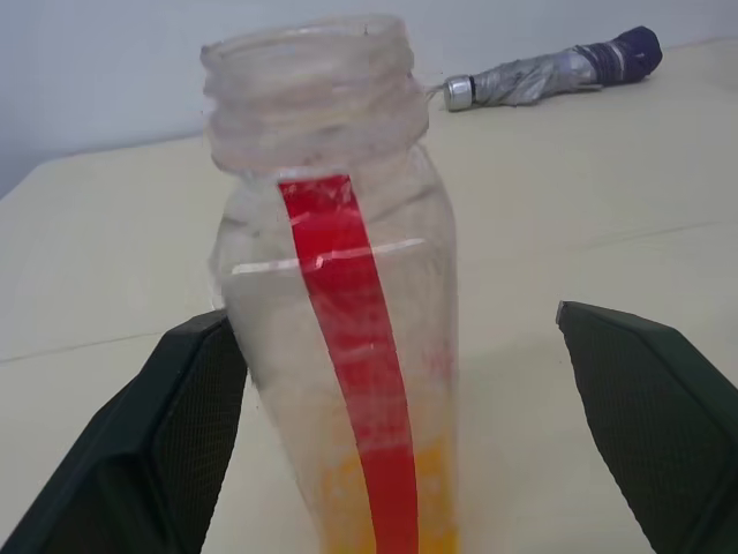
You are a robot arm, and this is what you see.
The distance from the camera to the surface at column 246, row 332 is 84 millimeters.
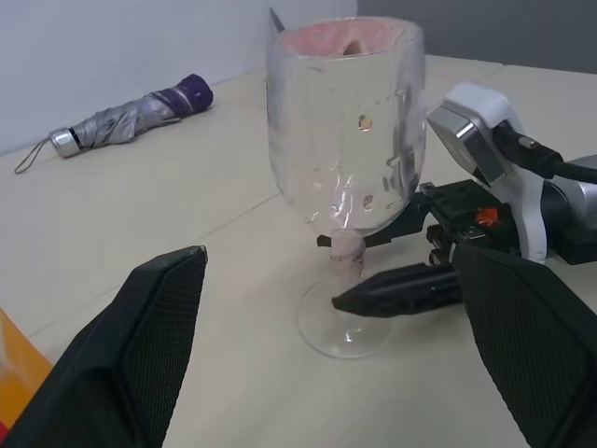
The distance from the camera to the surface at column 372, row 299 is 191 millimeters.
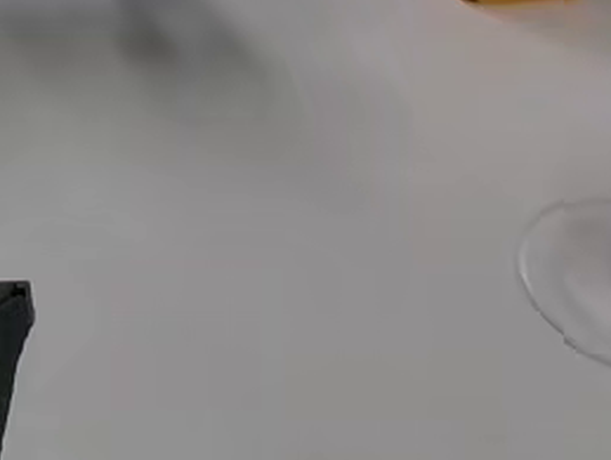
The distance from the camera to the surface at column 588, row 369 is 232 millimeters.
